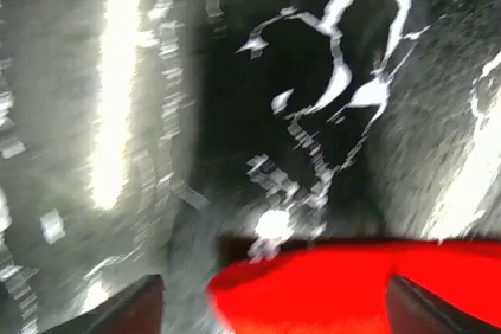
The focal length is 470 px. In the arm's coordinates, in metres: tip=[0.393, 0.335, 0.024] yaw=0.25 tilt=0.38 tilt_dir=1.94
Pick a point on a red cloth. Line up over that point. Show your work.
Red cloth: at (306, 315)
Where the gripper would land: (274, 276)
Error right in the image ≈ 0.011 m
Error up in the image ≈ -0.018 m
Image right, in the arm's axes = (cos(yaw), sin(yaw)) = (cos(0.25), sin(0.25)) = (0.969, 0.247)
Image up, in the arm's axes = (-sin(yaw), cos(yaw)) = (-0.247, 0.969)
Move = error right × image right + error up × image up = 0.011 × (0.969, 0.247) + (-0.018) × (-0.247, 0.969) = (0.015, -0.015) m
Goal = tip + move = (0.393, 0.335) + (0.015, -0.015) = (0.408, 0.320) m
Distance to move = √(0.015² + (-0.015)²) = 0.021 m
Lined up to begin with (within 0.02 m)? 0.021 ≥ 0.02, so no
